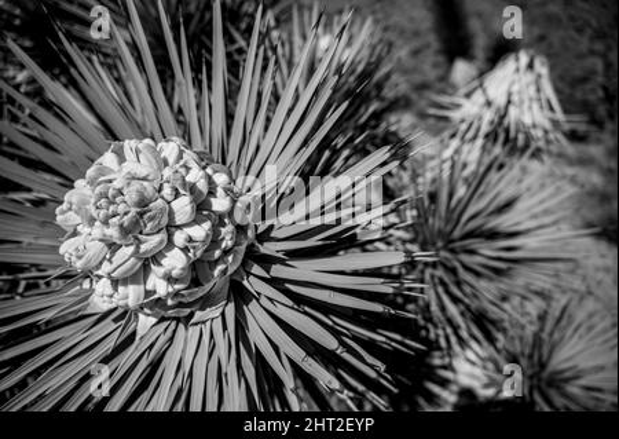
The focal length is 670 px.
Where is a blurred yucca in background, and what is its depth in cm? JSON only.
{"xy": [506, 110], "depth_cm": 120.5}
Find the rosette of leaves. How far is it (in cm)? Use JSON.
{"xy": [486, 244], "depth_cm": 104.2}
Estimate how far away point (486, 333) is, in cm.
105.7
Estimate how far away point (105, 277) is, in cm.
76.2
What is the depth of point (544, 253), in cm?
105.5
